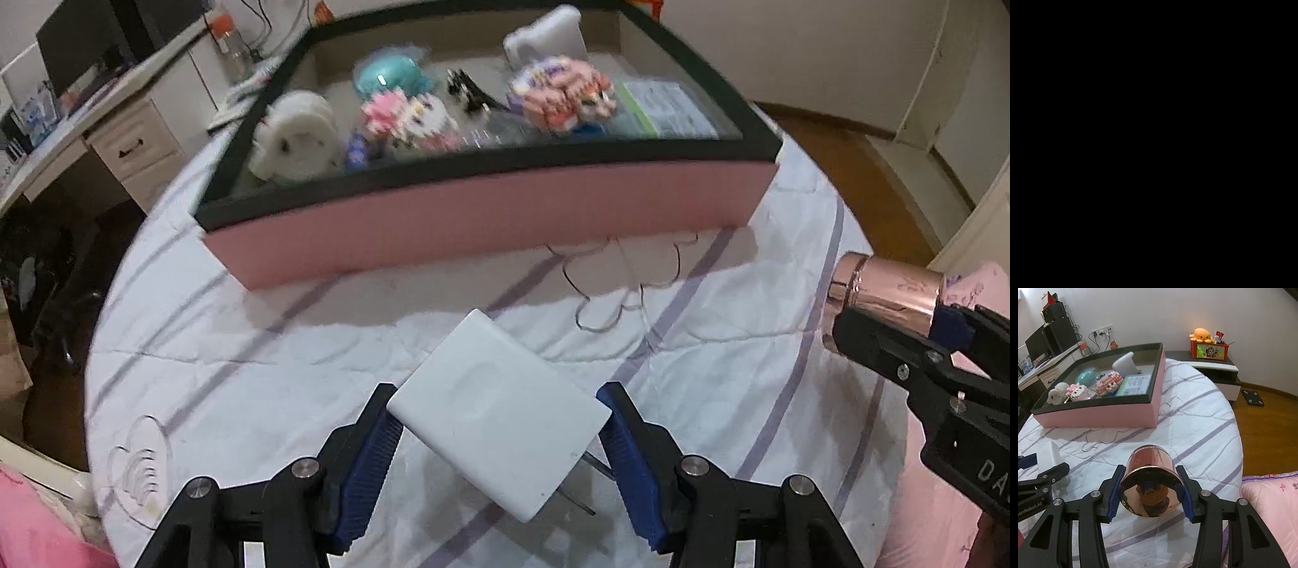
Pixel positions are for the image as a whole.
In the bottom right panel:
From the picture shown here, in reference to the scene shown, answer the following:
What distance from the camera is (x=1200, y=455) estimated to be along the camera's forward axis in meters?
0.158

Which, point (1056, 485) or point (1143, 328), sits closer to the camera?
point (1056, 485)

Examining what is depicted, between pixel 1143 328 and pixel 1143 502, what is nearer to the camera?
pixel 1143 502

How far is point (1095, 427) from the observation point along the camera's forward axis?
8.24 inches

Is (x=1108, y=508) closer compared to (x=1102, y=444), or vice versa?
(x=1108, y=508)

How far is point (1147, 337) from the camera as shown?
109.1 cm

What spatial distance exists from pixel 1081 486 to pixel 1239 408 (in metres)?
1.406

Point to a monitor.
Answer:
(1038, 344)

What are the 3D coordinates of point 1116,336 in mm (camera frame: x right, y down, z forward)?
(-402, -948, 1072)

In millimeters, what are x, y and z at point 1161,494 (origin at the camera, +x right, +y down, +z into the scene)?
(3, 46, 84)

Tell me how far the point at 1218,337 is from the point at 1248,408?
2.555 ft

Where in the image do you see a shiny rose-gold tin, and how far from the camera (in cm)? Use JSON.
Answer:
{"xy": [1150, 458], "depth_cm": 9.4}

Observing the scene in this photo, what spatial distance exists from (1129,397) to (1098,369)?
0.933 feet

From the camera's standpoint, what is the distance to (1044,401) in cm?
23.4

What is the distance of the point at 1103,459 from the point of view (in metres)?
0.168

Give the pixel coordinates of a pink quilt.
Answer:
(1281,503)

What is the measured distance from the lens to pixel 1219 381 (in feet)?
3.261

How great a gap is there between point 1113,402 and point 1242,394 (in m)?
1.568

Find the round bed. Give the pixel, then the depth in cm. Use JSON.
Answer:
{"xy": [1195, 426], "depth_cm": 18.6}

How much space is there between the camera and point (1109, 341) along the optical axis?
3.648 ft

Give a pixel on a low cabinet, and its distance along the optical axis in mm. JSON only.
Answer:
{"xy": [1216, 367], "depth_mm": 920}

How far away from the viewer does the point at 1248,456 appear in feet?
2.753
